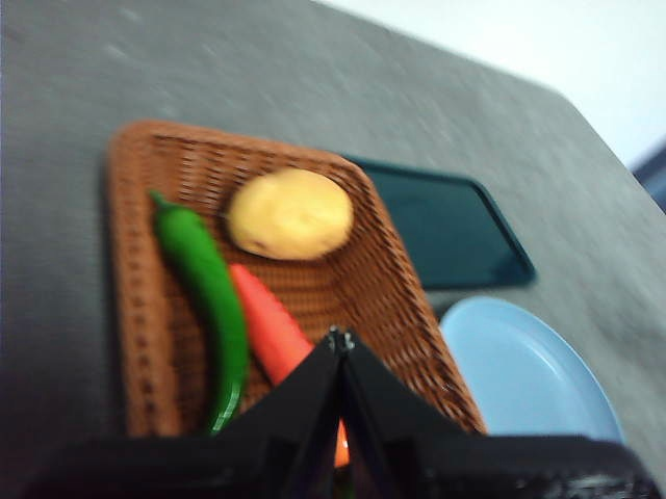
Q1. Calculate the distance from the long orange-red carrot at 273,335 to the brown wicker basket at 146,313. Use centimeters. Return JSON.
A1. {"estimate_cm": 8.0}

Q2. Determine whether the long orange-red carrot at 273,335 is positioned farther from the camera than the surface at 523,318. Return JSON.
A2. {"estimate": false}

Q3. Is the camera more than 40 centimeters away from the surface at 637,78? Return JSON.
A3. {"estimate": true}

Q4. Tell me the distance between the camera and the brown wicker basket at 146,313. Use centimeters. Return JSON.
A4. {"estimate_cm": 22.6}

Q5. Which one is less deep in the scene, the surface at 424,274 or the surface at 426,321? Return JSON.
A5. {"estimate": "surface at 426,321"}

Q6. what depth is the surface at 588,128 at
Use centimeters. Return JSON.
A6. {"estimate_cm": 104.3}

